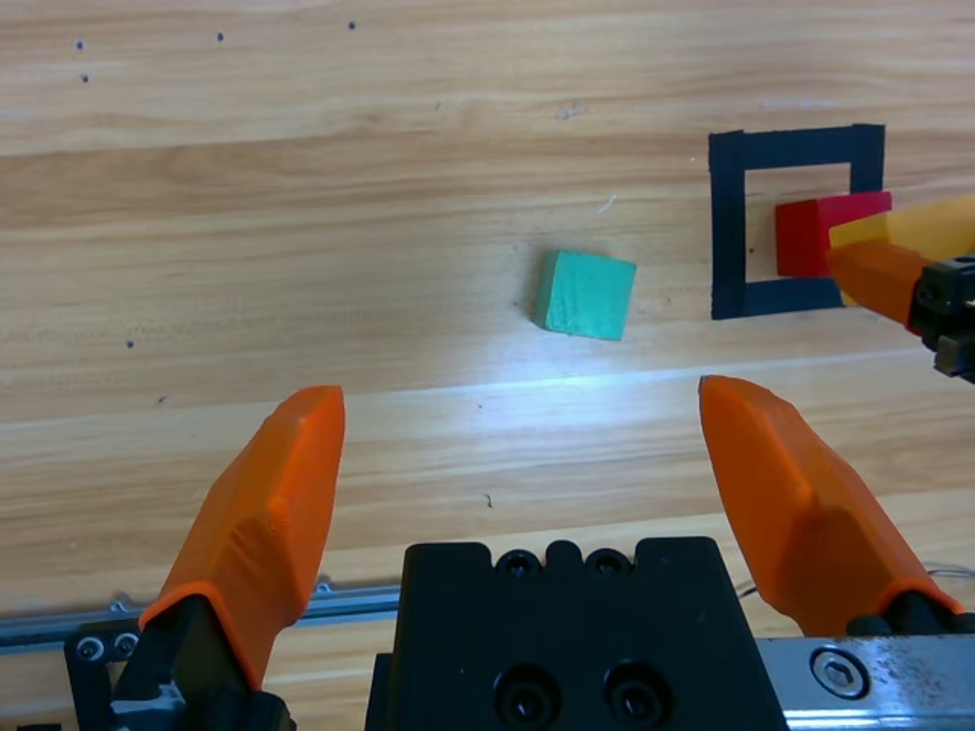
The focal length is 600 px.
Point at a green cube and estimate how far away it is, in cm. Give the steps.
Location: (587, 294)
Edge pixels: (573, 335), (587, 251)
Span in pixels = √((587 − 573)² + (335 − 251)²) = 85 px
Physical span ≈ 4.2 cm
Distance from the camera = focal length × physical span / span in pixels = 600 × 4.2 / 85 = 29.6 cm
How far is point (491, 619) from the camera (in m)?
0.07
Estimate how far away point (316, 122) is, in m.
0.31
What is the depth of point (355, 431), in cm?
34.2
